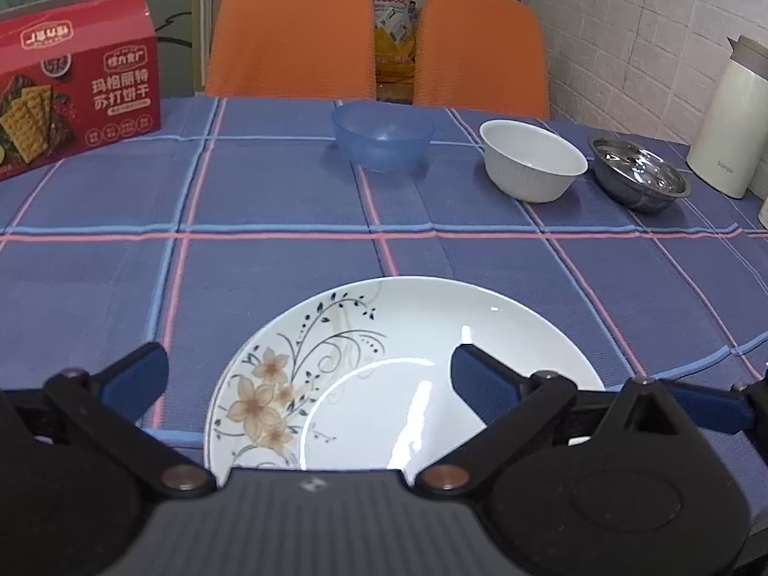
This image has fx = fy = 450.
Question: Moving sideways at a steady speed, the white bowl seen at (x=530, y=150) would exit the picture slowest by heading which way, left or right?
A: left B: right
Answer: A: left

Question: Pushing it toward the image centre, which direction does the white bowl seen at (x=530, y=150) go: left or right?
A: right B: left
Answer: B: left

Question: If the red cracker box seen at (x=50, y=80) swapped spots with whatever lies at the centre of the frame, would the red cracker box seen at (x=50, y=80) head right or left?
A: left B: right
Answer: B: right

